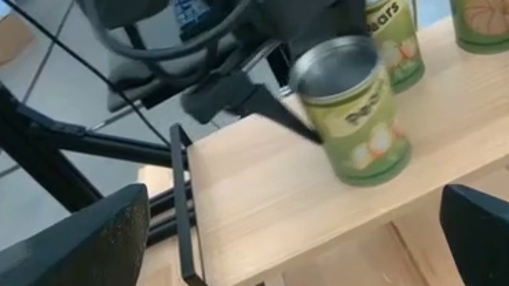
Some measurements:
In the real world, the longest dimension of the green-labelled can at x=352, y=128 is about 4.7 inches.
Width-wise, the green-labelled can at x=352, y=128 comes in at 2.4 inches.
